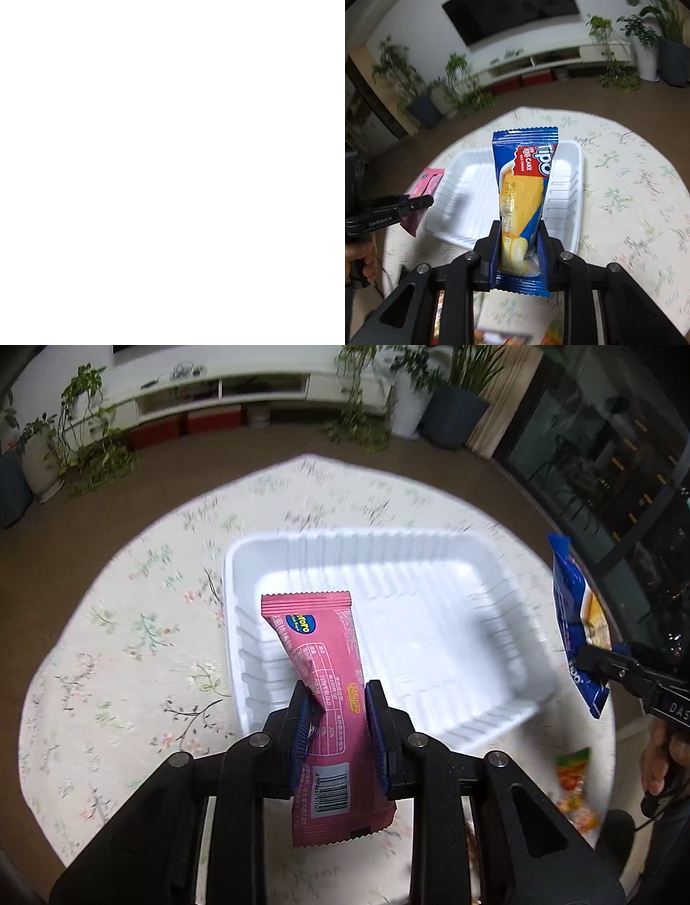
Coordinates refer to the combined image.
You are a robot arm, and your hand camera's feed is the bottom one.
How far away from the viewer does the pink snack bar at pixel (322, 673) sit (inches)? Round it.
4 in
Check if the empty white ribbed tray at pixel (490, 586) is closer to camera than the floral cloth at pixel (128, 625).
Nope
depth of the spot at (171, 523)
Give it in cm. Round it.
25 cm
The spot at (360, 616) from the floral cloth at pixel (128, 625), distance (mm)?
218 mm
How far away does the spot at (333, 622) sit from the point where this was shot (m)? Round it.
0.12 m
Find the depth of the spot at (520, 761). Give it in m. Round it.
0.21 m
